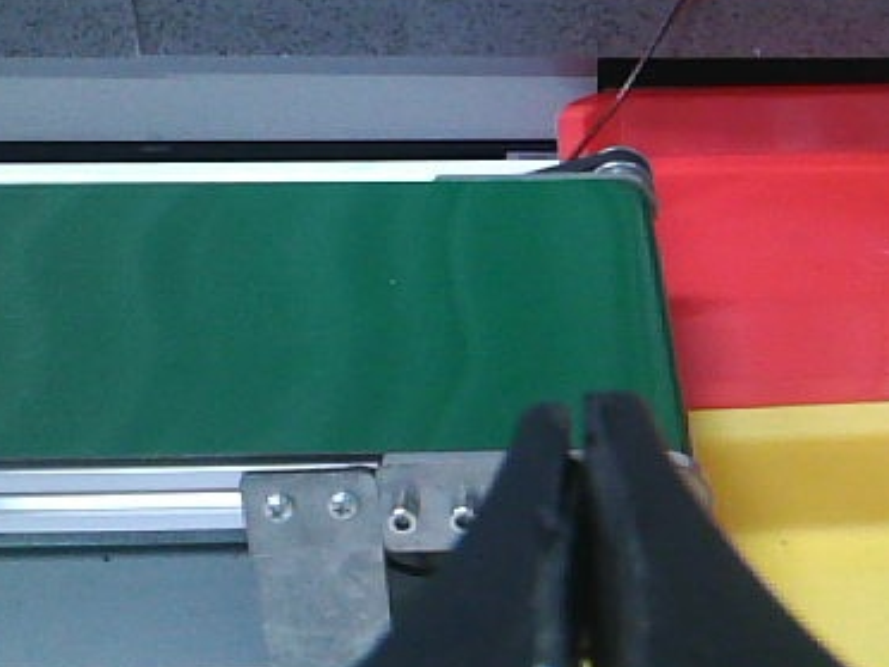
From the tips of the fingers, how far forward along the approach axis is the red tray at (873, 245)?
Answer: 37.8 cm.
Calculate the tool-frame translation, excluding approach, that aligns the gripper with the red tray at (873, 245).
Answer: 12.7 cm right, then 14.2 cm down.
